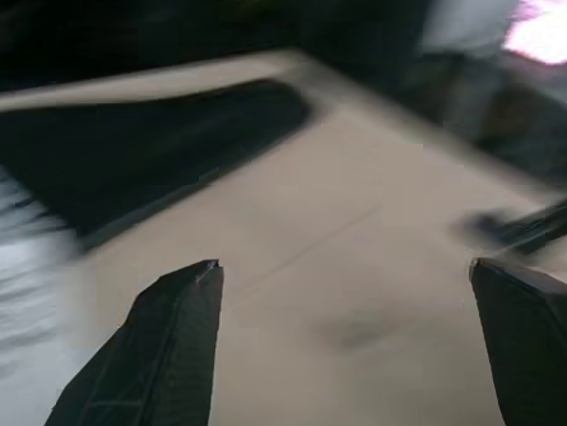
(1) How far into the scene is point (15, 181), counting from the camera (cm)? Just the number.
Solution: 45.5
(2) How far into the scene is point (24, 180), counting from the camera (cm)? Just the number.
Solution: 45.9
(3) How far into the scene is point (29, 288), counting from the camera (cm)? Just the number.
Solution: 32.1
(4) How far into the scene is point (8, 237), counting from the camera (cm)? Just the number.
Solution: 39.8
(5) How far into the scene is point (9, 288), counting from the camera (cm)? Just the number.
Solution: 31.4
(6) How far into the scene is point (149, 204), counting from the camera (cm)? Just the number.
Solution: 47.9
